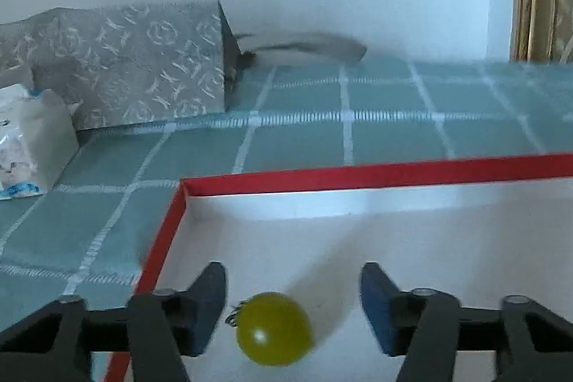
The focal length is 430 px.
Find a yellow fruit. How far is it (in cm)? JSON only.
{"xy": [274, 326], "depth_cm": 18.2}
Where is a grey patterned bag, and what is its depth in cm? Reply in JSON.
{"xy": [144, 61], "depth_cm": 42.3}
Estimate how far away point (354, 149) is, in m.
0.371
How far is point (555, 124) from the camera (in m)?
0.387
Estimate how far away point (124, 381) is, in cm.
16.7
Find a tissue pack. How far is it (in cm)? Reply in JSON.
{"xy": [14, 151], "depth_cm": 31.4}
